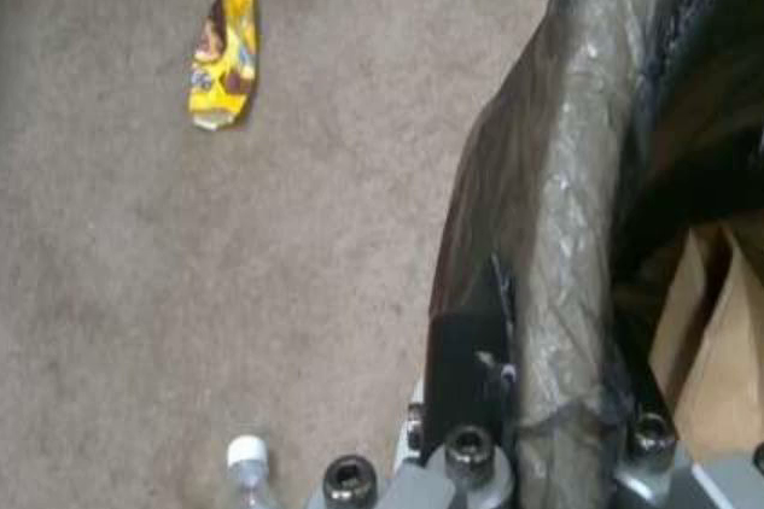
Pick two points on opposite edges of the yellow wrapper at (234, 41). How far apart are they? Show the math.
Real span ≈ 6.2 cm
Opposite edges: (202, 38), (256, 44)
Span in pixels = sqrt((256 - 202)^2 + (44 - 38)^2) = 54 px
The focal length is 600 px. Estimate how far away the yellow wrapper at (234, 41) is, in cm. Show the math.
Depth = focal length * real span / span in pixels = 600 * 6.2 / 54 = 68.9 cm
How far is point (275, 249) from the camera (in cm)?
61.3
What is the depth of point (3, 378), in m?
0.555
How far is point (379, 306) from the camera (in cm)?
58.5
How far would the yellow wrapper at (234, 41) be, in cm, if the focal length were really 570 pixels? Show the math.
Depth = focal length * real span / span in pixels = 570 * 6.2 / 54 = 65.4 cm
